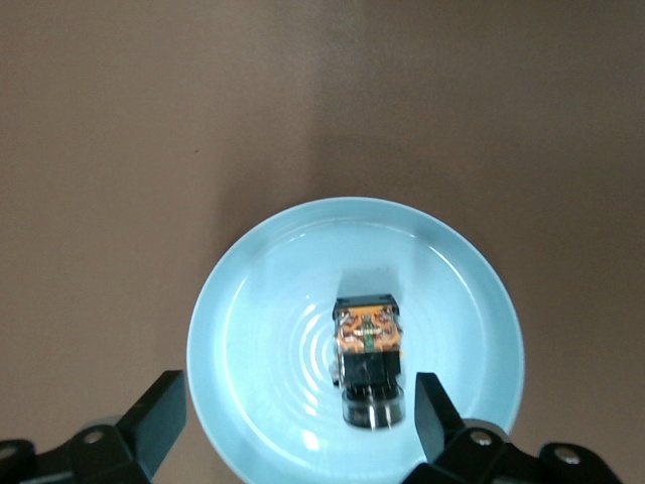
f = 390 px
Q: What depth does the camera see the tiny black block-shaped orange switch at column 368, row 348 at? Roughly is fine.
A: 8 in
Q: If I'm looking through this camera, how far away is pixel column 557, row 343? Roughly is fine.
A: 9 in
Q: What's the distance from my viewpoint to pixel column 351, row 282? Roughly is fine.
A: 9 in
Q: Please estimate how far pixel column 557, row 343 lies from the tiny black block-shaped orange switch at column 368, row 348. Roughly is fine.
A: 5 in
